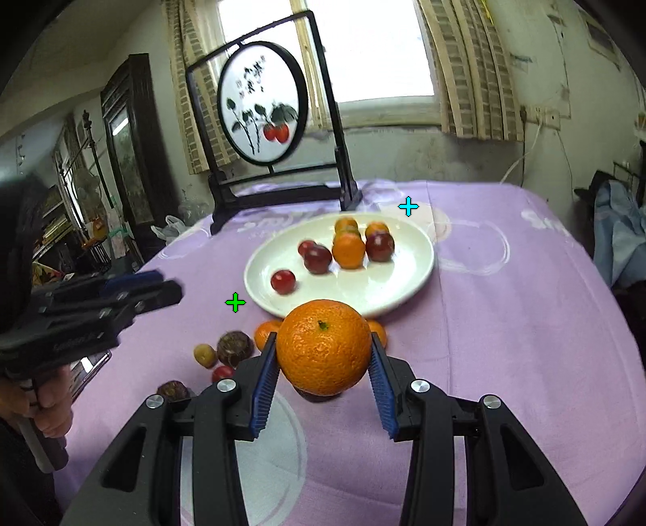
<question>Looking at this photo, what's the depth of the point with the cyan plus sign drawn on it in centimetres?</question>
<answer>Approximately 44.9 cm.</answer>
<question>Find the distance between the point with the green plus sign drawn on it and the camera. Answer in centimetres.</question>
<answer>Approximately 33.9 cm.</answer>
